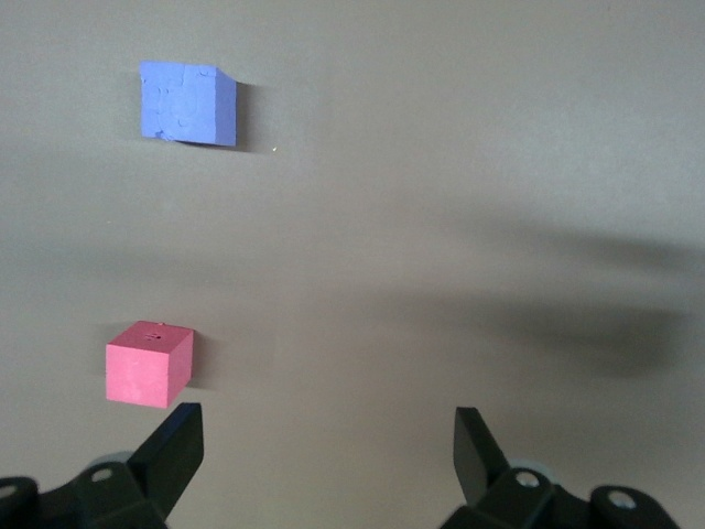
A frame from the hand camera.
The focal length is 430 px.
To aim the arm at the purple-blue cube near x=187, y=101, jog it 13 cm to the left and 18 cm up.
Along the gripper's pointing direction, the purple-blue cube near x=187, y=101 lies ahead of the fingertips by 19 cm.
The forward distance from the fingertips along the gripper's pointing direction to the red-pink cube near x=149, y=367 is 23 cm.
